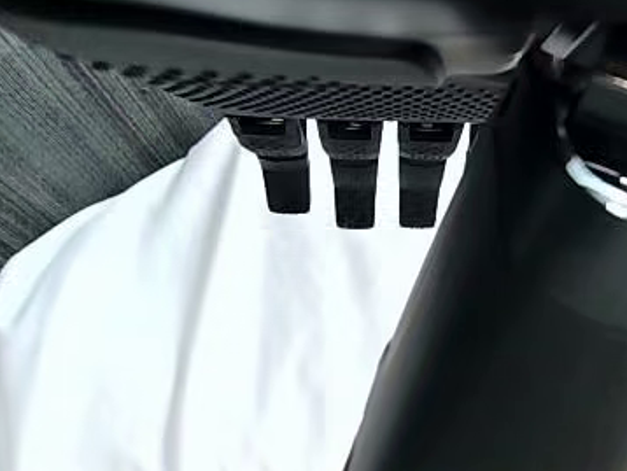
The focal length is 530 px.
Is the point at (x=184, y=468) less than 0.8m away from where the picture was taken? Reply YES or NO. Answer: YES
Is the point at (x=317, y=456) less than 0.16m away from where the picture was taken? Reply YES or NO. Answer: NO
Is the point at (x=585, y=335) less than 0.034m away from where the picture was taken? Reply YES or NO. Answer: NO
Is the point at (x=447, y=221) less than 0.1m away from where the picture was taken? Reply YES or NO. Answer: YES
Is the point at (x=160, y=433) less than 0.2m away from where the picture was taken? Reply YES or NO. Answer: NO
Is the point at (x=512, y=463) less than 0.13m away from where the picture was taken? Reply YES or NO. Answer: YES
